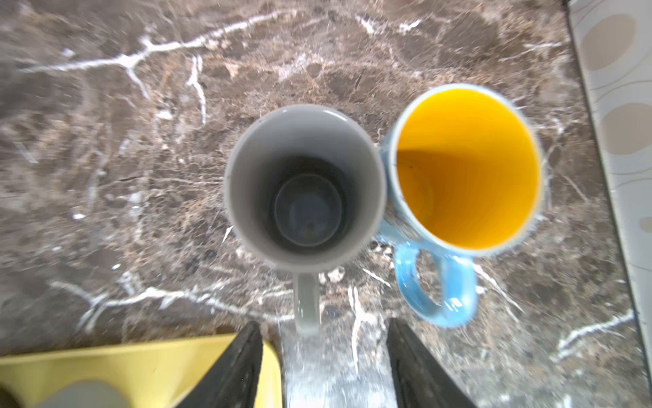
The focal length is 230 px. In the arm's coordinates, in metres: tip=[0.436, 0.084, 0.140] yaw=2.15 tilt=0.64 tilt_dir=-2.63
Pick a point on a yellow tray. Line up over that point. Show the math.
Yellow tray: at (155, 371)
Spot straight below the gripper: (321, 312)
Gap right in the picture ~ -0.139 m
Gap up in the picture ~ -0.067 m
Picture right, in the arm's axes = (cos(yaw), sin(yaw)) = (cos(2.15), sin(2.15)) = (-0.547, 0.837)
Picture up, in the arm's axes = (-sin(yaw), cos(yaw)) = (-0.837, -0.547)
Move = gap right * picture right + gap up * picture up = -0.139 * (-0.547, 0.837) + (-0.067) * (-0.837, -0.547) = (0.132, -0.080) m
New position = tip + move = (0.436, 0.084) + (0.132, -0.080) = (0.568, 0.004) m
Length of the move = sqrt(0.132**2 + (-0.080)**2) = 0.154 m
Lined up before moving (within 0.02 m)? 0.154 >= 0.02, so no
